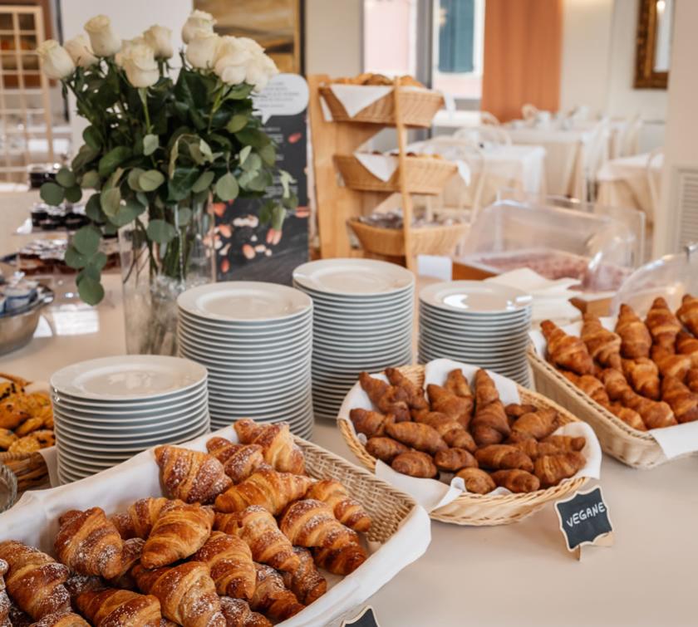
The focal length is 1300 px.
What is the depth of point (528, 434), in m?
1.808
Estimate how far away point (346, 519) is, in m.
1.578
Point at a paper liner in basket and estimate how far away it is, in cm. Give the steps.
Pixel: (455, 486)
Edge pixels: (338, 416), (600, 446)
Span in the image = sqrt((600 - 338)^2 + (446 - 416)^2) = 264 px
Real span ≈ 35.4 cm
Distance from the camera = focal length * real span / span in the image = 1300 * 35.4 / 264 = 174.3 cm
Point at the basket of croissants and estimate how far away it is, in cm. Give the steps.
Pixel: (468, 442)
Edge pixels: (343, 407), (595, 474)
Span in the image = sqrt((595 - 343)^2 + (474 - 407)^2) = 261 px
Real span ≈ 35.7 cm
Distance from the camera = focal length * real span / span in the image = 1300 * 35.7 / 261 = 177.8 cm
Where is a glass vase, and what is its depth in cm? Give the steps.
Pixel: (164, 272)
Edge pixels: (137, 352), (187, 204)
Span in the image = sqrt((187 - 137)^2 + (352 - 204)^2) = 156 px
Real span ≈ 25.7 cm
Distance from the camera = focal length * real span / span in the image = 1300 * 25.7 / 156 = 214.2 cm
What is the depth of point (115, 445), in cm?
169.9
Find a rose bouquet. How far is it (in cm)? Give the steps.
Pixel: (162, 150)
Edge pixels: (142, 350), (194, 11)
Span in the image = sqrt((194 - 142)^2 + (350 - 11)^2) = 343 px
Real span ≈ 53.6 cm
Distance from the camera = focal length * real span / span in the image = 1300 * 53.6 / 343 = 203.1 cm
